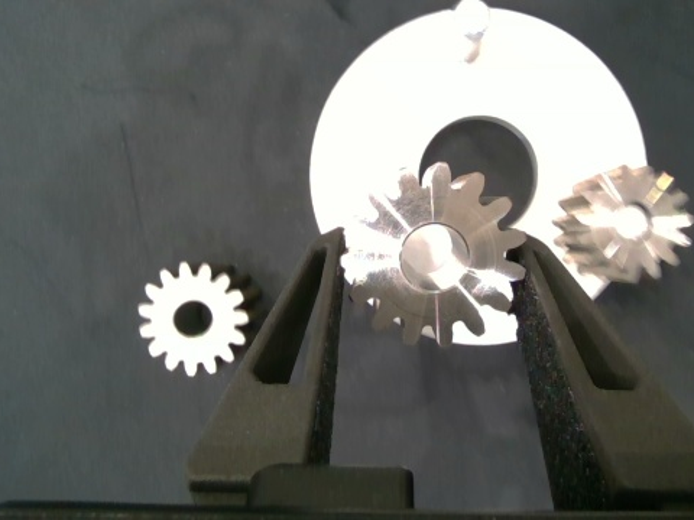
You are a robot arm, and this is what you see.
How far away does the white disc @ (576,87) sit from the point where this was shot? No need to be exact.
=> 19cm
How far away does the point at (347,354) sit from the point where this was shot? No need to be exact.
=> 20cm
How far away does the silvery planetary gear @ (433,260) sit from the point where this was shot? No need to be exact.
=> 11cm
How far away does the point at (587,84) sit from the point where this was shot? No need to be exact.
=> 19cm
